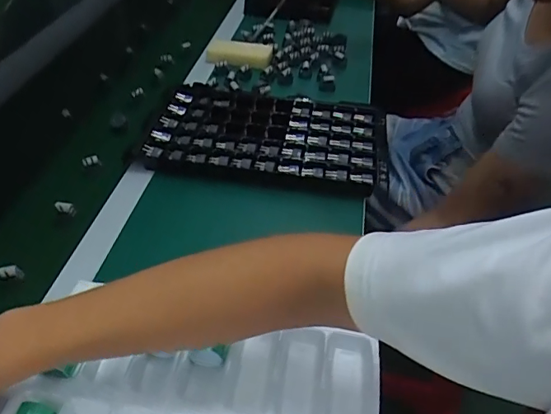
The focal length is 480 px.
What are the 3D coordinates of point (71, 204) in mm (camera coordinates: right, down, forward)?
(-263, -3, 607)

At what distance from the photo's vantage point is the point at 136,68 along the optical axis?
0.908 meters

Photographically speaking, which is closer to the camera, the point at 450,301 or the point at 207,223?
the point at 450,301

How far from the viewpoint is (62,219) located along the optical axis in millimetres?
611

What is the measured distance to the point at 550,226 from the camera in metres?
0.284

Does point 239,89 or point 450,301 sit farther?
point 239,89

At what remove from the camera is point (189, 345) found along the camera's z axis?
0.370 m

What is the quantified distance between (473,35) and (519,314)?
3.493 feet

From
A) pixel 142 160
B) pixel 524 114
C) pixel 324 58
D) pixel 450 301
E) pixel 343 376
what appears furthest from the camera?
pixel 324 58

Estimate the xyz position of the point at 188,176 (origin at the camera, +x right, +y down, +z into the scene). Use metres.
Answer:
(-0.123, -0.042, 0.668)

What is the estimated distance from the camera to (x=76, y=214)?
61.6cm

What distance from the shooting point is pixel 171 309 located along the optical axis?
0.358 m

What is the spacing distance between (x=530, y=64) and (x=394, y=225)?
337 millimetres

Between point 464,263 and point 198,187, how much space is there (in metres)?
0.453

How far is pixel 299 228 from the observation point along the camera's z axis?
70.1cm

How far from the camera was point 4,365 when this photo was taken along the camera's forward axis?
1.143ft

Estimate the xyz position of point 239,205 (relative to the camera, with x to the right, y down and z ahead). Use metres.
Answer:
(-0.052, -0.002, 0.687)

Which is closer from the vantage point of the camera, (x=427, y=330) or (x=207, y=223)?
(x=427, y=330)

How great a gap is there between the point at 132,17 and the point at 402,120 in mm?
617

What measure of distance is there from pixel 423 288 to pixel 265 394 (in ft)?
0.672

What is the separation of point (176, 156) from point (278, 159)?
143 mm

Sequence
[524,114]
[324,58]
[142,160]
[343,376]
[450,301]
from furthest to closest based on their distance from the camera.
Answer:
[324,58] > [142,160] > [524,114] > [343,376] > [450,301]

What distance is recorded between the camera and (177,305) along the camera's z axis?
357 millimetres
